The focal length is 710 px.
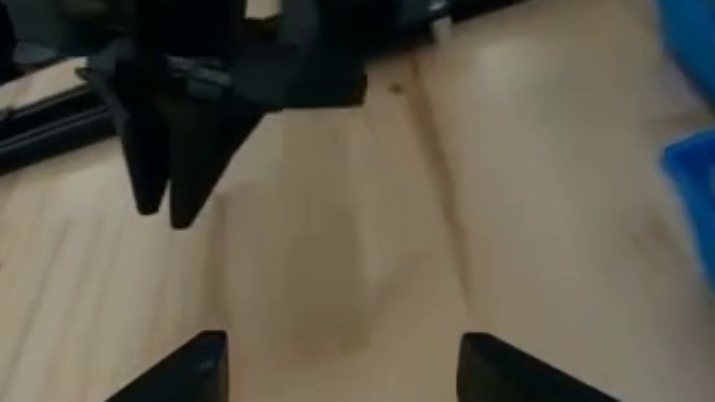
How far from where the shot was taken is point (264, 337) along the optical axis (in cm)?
34.5

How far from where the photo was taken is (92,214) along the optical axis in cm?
48.1

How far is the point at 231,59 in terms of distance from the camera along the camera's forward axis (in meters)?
0.289

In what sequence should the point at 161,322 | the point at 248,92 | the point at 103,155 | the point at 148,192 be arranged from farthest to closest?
the point at 103,155
the point at 161,322
the point at 148,192
the point at 248,92

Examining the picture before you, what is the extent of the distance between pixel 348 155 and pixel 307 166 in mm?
27

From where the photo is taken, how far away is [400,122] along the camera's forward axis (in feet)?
1.468

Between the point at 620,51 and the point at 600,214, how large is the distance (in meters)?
0.137

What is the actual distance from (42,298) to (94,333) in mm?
64

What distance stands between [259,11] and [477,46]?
0.218 metres

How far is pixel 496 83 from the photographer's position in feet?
1.466

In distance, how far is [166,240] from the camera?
0.429 metres

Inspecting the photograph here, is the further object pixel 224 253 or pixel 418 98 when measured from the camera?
pixel 418 98

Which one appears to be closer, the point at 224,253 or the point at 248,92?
the point at 248,92

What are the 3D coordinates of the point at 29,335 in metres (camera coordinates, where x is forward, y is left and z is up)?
(0.401, 0.197, -0.081)

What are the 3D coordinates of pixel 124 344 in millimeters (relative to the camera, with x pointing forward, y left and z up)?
(370, 127, -78)

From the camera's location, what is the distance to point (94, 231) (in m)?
0.463

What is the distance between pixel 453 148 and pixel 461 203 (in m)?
0.048

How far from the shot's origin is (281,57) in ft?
0.881

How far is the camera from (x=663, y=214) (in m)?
0.332

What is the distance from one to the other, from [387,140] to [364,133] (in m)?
0.019

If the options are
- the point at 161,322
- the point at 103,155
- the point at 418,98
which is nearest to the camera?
the point at 161,322

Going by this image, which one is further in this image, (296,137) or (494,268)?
(296,137)

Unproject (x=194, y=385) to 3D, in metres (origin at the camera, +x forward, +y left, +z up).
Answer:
(0.081, 0.019, -0.022)
